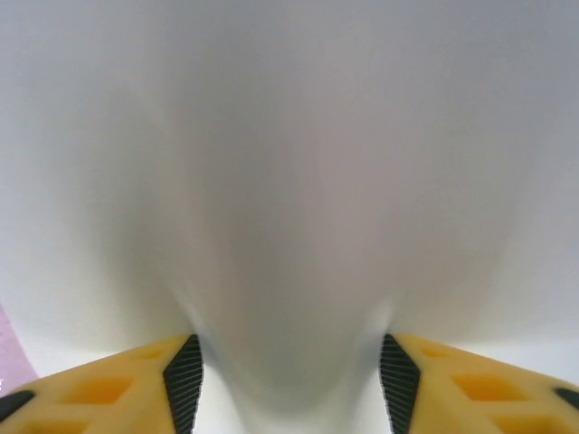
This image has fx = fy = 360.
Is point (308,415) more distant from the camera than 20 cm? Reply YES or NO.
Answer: NO
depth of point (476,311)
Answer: 9 cm
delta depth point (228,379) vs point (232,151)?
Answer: 3 cm
